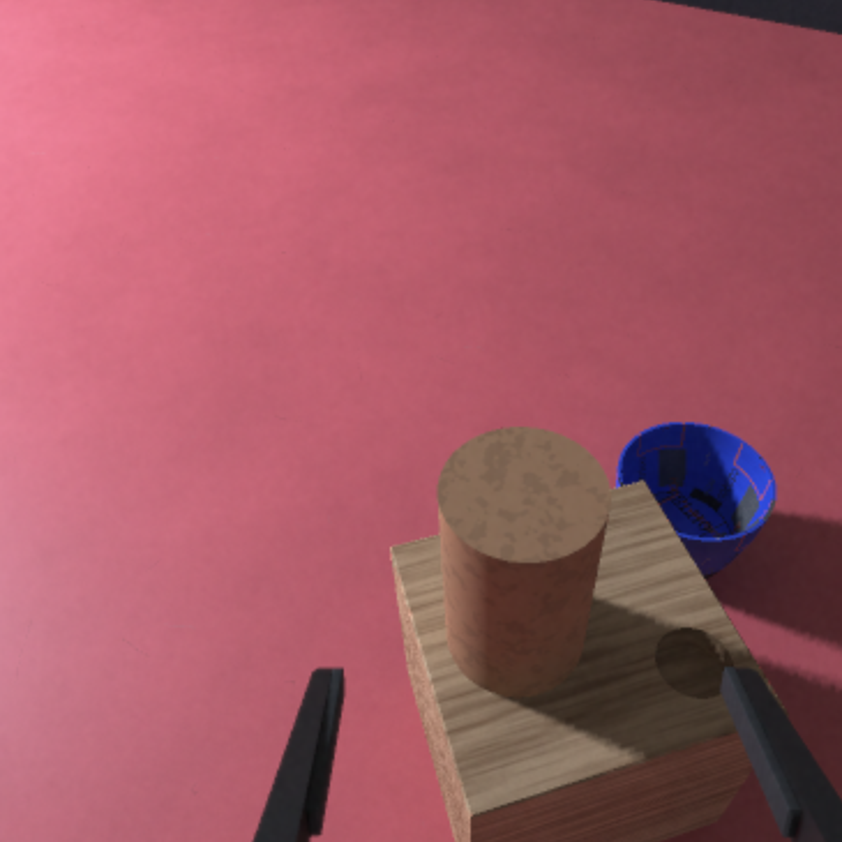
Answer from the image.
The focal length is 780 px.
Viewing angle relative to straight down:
44 degrees
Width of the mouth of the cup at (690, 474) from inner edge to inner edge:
5.0 centimeters
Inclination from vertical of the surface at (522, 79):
90 degrees
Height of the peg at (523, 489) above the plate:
5.4 centimeters
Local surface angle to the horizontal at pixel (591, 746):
0 degrees
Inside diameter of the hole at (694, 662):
1.8 centimeters
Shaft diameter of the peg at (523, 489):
3.3 centimeters
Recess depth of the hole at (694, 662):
0.8 centimeters
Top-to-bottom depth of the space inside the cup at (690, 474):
3.3 centimeters
